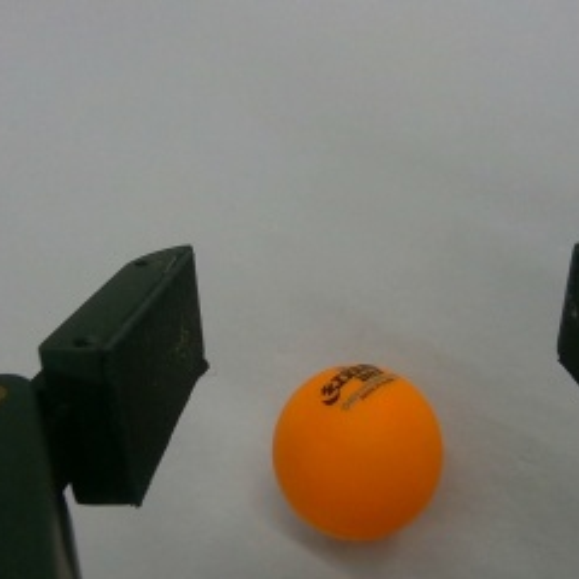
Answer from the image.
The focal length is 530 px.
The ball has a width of four centimetres.
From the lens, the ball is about eleven centimetres away.
